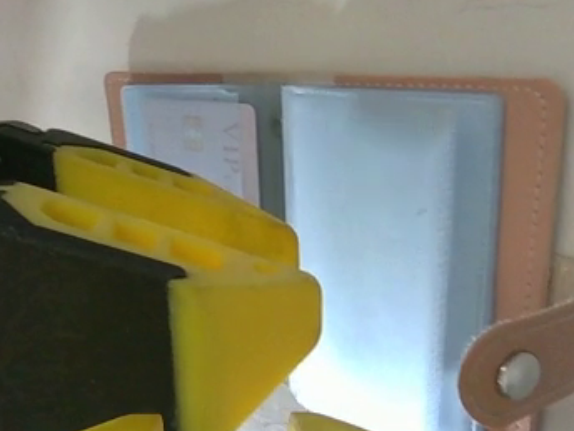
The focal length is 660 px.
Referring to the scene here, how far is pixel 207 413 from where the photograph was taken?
0.108 m

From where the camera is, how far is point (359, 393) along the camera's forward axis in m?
0.194

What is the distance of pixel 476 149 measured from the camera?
15.4cm

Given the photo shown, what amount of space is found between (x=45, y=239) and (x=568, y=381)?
4.65 inches

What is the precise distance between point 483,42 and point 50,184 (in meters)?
0.105

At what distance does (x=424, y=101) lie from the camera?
0.159 m

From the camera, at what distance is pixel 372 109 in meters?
0.168

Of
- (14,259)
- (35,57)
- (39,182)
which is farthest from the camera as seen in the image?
(35,57)

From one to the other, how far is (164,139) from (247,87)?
41mm

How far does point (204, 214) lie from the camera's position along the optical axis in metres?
0.154

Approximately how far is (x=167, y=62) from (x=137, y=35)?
0.72 inches

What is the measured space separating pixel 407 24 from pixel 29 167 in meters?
0.099

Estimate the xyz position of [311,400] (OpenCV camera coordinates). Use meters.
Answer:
(0.007, 0.058, 0.210)

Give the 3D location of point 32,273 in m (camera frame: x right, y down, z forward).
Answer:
(-0.040, 0.009, 0.099)

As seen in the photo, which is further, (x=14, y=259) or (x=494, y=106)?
(x=494, y=106)

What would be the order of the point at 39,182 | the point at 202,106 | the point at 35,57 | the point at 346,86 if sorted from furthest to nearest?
the point at 35,57 → the point at 202,106 → the point at 346,86 → the point at 39,182

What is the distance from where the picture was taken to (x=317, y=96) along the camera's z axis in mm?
178

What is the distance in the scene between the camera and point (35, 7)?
0.266 metres

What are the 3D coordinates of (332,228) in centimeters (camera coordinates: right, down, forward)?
(1.2, 0.3, 18.4)

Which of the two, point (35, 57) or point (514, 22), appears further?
point (35, 57)

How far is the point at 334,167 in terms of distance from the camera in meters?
0.179

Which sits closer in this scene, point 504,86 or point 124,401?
point 124,401
